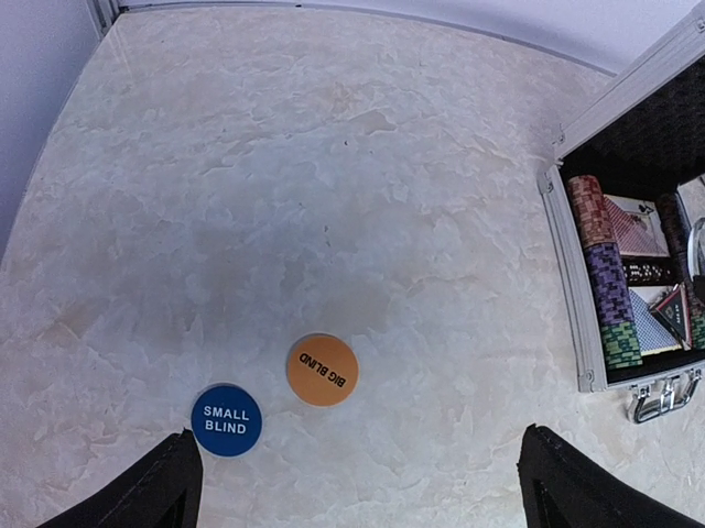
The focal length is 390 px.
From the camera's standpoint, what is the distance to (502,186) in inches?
13.38

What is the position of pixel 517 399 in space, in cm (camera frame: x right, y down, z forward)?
(12.6, 10.4, 26.9)

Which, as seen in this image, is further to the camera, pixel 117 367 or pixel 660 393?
pixel 660 393

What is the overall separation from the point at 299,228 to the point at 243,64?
0.661 feet

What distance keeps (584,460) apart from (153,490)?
0.096m

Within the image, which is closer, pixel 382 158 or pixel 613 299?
pixel 613 299

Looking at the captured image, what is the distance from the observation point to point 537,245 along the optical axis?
0.322 metres

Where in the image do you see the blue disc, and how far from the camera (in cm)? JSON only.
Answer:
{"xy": [226, 418], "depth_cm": 23.7}

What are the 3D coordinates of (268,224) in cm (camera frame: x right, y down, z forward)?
(-6.6, -3.1, 29.4)

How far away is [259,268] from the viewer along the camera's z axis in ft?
0.920

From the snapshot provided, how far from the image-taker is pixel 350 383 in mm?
259

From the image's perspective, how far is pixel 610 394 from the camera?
0.280m

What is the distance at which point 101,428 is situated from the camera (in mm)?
221

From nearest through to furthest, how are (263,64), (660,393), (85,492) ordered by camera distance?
(85,492)
(660,393)
(263,64)

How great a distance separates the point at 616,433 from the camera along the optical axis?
267 mm

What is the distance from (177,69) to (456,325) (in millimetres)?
366

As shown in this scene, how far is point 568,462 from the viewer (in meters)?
0.069

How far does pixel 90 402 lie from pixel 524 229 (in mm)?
382
